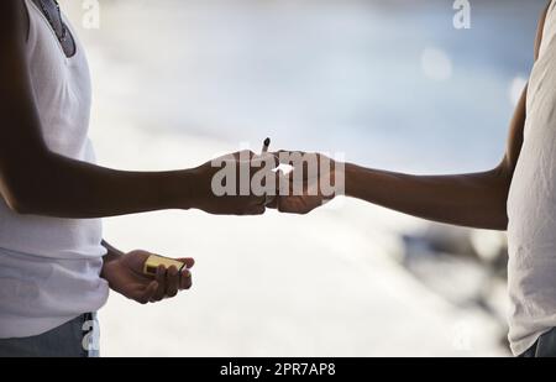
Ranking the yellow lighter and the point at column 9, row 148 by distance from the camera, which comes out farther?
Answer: The yellow lighter
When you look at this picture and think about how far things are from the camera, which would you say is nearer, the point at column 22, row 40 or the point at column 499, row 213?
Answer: The point at column 22, row 40
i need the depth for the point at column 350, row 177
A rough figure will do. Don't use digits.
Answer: One hundred fifty centimetres
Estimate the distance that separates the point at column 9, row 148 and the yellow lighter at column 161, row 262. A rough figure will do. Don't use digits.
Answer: Twenty-nine centimetres
